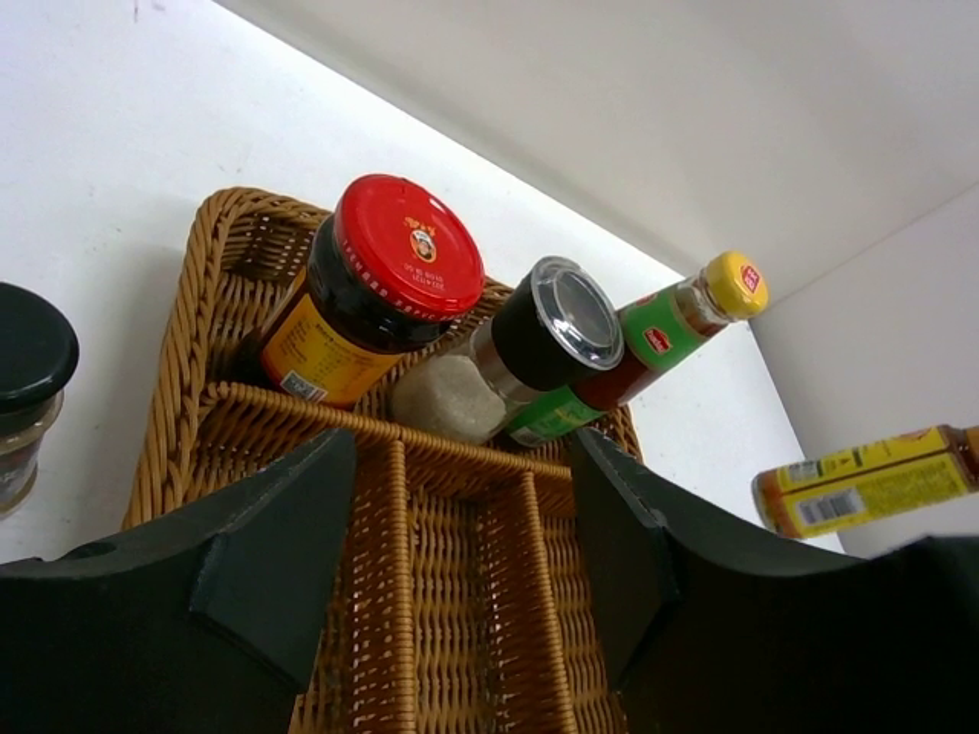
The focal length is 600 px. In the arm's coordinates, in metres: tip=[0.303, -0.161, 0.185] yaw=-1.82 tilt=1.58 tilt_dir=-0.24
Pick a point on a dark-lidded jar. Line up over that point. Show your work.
Dark-lidded jar: at (39, 343)
Spot straight below the gripper: (218, 617)
Offset right in the picture ≈ -0.096 m
Offset up in the picture ≈ 0.028 m
Picture right, in the arm's axes = (cos(yaw), sin(yaw)) = (cos(-1.82), sin(-1.82)) = (-0.247, -0.969)
Picture up, in the arm's axes = (-sin(yaw), cos(yaw)) = (0.969, -0.247)
Move = offset right * picture right + offset up * picture up = -0.096 * (-0.247, -0.969) + 0.028 * (0.969, -0.247) = (0.051, 0.086) m
New position = tip + move = (0.303, -0.161) + (0.051, 0.086) = (0.354, -0.075) m
Length of the move = sqrt(0.051^2 + 0.086^2) = 0.100 m
Lined up before moving (within 0.02 m)? 0.100 >= 0.02, so no
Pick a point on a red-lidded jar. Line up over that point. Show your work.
Red-lidded jar: at (392, 274)
Spot straight below the gripper: (218, 617)
Offset right in the picture ≈ -0.012 m, after correcting for the viewing angle (in raw pixels, the point is right of the landing spot)
Offset up in the picture ≈ 0.080 m
Picture right, in the arm's axes = (cos(yaw), sin(yaw)) = (cos(-1.82), sin(-1.82)) = (-0.247, -0.969)
Picture up, in the arm's axes = (-sin(yaw), cos(yaw)) = (0.969, -0.247)
Move = offset right * picture right + offset up * picture up = -0.012 * (-0.247, -0.969) + 0.080 * (0.969, -0.247) = (0.080, -0.008) m
New position = tip + move = (0.303, -0.161) + (0.080, -0.008) = (0.383, -0.169) m
Length of the move = sqrt(0.080^2 + (-0.008)^2) = 0.080 m
Lined up before moving (within 0.02 m)? 0.080 >= 0.02, so no
